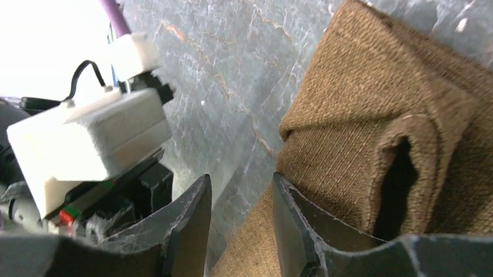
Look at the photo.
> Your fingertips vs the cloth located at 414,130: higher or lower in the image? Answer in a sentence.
The fingertips are lower in the image.
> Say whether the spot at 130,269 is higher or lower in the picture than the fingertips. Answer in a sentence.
The spot at 130,269 is lower in the picture.
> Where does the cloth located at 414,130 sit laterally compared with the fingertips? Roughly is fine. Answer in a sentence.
The lateral move that lines the hand up with the cloth located at 414,130 is 2 inches right.
